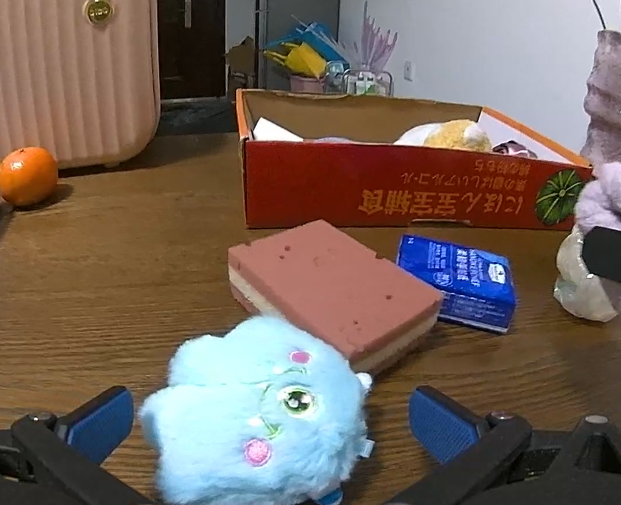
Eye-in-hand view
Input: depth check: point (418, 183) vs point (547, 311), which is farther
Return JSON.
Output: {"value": "point (418, 183)"}
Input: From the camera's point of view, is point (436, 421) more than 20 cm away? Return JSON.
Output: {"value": false}
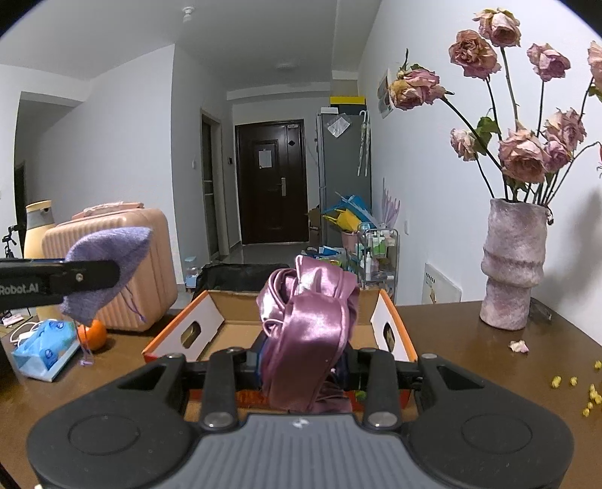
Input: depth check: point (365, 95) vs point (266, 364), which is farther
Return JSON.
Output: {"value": "point (365, 95)"}
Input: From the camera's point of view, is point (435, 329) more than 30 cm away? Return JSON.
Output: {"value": true}
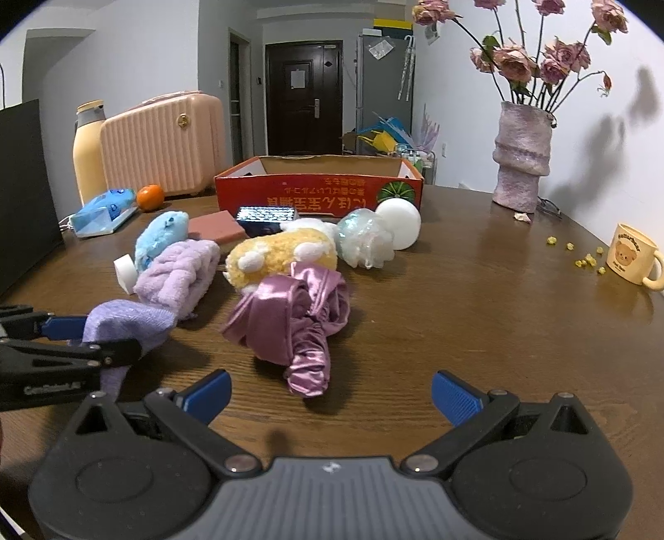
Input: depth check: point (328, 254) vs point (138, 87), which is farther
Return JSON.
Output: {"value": "point (138, 87)"}
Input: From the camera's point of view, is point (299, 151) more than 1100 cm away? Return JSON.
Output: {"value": false}
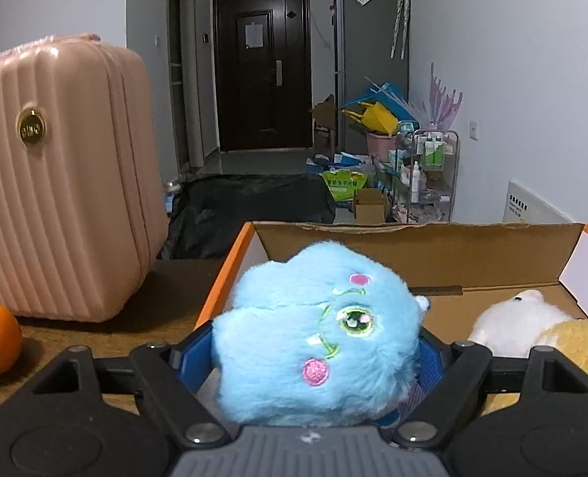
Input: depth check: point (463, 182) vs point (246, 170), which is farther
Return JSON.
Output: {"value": "point (246, 170)"}
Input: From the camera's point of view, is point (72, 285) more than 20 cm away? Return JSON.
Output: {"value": true}
